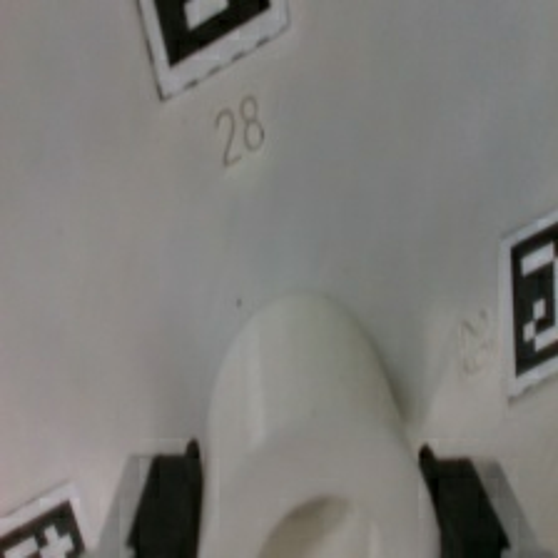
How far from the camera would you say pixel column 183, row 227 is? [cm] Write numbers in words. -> eight centimetres
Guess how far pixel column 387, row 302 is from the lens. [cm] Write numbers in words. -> nine centimetres
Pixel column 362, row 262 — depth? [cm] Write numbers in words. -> nine centimetres
